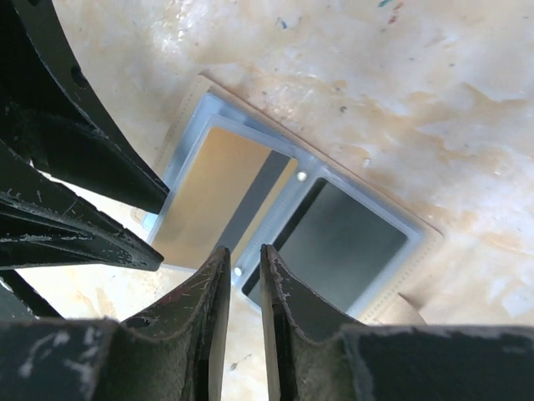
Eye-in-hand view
Q: A box must be placed so both the dark card @ (x=343, y=242) and the golden-tan card @ (x=205, y=196) are to its left in the image. Which one should it sit just beside, the dark card @ (x=343, y=242) or the golden-tan card @ (x=205, y=196)?
A: The dark card
Q: A box must be placed so both the golden-tan card @ (x=205, y=196) and the dark card @ (x=343, y=242) are to its left in the image. Which one should it sit just beside, the dark card @ (x=343, y=242) or the golden-tan card @ (x=205, y=196)?
A: The dark card
